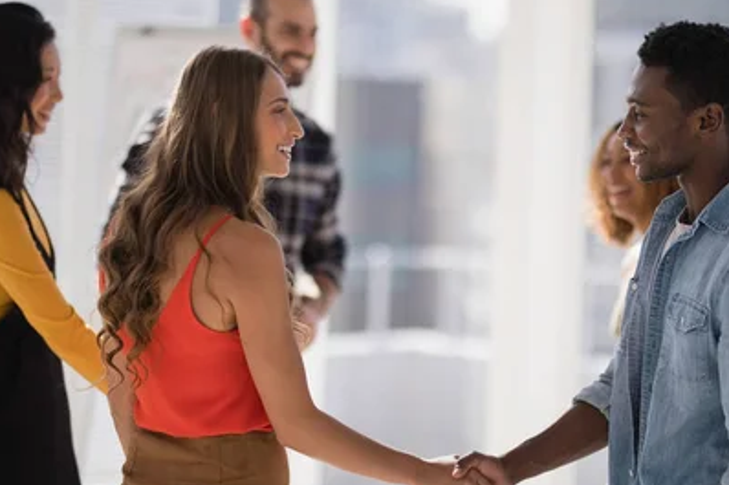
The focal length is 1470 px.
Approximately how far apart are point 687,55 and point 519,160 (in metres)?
2.99

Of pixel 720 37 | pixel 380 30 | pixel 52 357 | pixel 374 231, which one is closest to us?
pixel 720 37

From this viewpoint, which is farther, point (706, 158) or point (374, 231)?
point (374, 231)

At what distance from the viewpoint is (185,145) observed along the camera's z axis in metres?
2.34

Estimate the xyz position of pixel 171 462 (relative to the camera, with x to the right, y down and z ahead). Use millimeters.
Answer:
(-302, 344, 2316)

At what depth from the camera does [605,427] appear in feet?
8.30

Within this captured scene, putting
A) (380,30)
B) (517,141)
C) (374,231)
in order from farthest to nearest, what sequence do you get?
1. (374,231)
2. (380,30)
3. (517,141)

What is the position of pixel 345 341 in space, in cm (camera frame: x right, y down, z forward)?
(-11, 56, 828)

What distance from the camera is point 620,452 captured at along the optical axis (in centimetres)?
218

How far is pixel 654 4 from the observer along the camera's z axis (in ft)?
17.3

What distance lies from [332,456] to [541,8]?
2.89 m

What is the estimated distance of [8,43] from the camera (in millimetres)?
3099

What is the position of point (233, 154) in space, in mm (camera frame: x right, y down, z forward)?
(-206, -139, 2336)

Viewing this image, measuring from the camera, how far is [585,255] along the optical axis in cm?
517

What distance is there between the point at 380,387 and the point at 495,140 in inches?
128

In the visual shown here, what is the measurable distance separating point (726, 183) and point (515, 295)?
299cm

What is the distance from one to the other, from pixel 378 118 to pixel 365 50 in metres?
0.70

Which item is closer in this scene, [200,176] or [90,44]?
[200,176]

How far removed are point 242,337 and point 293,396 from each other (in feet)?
0.43

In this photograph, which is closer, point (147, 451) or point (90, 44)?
point (147, 451)

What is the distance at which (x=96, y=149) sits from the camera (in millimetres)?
5770

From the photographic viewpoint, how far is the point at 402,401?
323 inches

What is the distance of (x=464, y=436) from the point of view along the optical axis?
8142 millimetres
